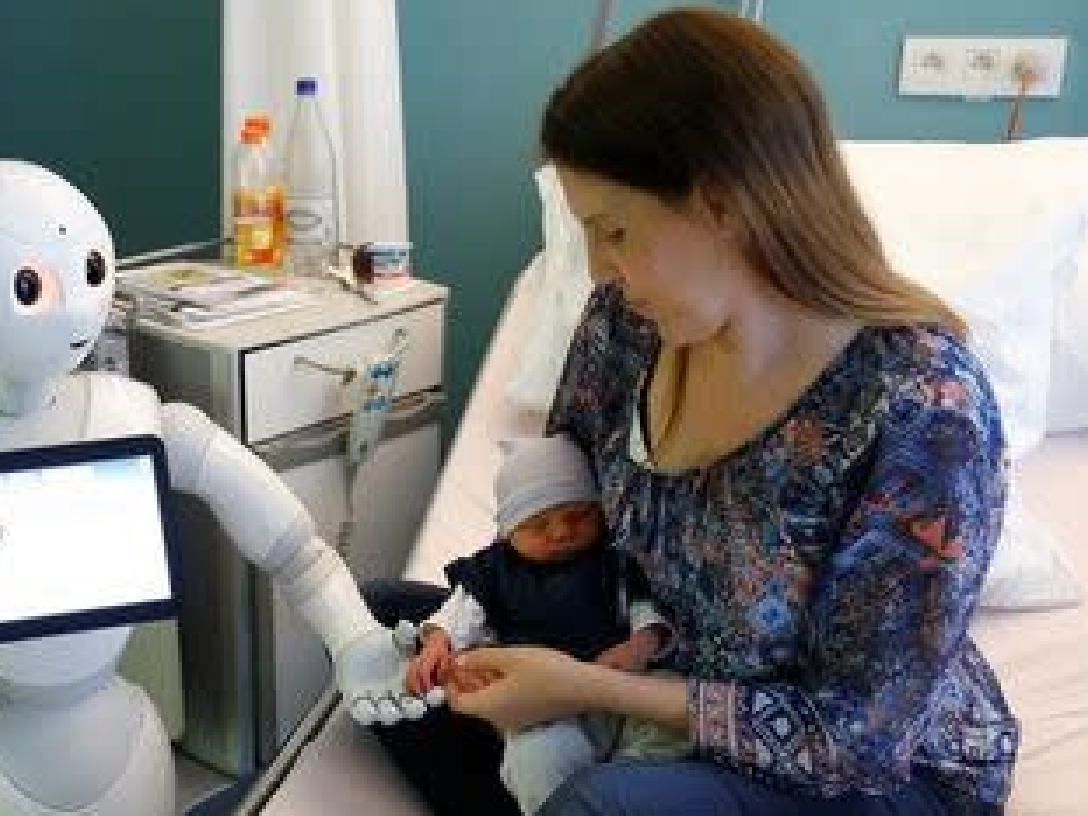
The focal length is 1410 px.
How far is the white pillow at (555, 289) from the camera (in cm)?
187.5
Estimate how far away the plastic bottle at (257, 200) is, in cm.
201.2
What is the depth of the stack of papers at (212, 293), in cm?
184.5
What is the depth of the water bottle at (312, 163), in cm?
204.3
